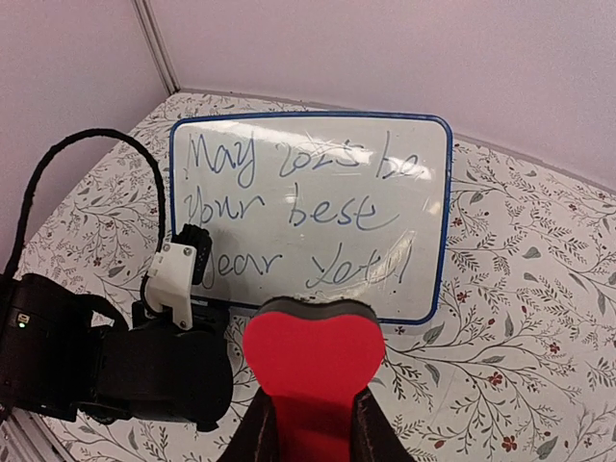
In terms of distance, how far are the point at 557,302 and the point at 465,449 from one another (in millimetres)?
217

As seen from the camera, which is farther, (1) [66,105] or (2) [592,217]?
(1) [66,105]

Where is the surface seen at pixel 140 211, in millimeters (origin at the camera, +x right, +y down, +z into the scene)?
(-285, -30, 503)

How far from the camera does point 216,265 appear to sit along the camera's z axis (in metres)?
0.329

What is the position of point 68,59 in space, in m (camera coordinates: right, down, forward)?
(-0.513, -0.362, 0.504)

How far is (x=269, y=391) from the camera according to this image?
8.3 cm

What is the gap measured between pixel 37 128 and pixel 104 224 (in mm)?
290

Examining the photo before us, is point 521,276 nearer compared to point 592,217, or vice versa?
point 521,276

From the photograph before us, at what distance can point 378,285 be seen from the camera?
29.9 cm

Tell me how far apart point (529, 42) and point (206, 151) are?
0.478m

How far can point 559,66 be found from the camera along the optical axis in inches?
14.07

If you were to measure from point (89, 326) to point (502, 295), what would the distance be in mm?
420

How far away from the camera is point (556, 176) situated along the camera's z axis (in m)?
0.451

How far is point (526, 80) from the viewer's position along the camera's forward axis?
1.330 feet

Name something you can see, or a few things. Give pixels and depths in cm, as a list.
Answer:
- red eraser (312, 346): 8.2 cm

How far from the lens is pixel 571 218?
398mm

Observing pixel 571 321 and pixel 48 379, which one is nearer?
pixel 48 379

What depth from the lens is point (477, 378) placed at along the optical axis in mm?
296
